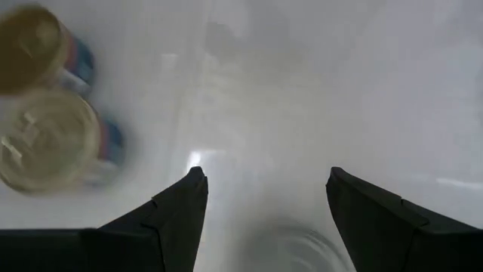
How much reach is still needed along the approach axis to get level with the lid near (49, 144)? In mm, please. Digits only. 82
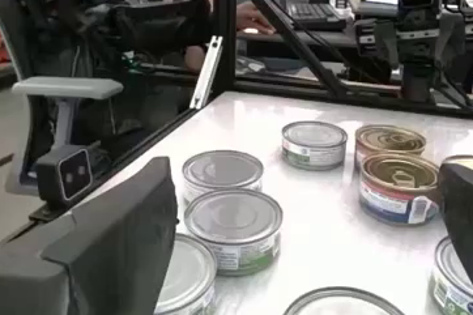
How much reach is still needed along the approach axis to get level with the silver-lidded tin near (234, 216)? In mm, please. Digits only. 207
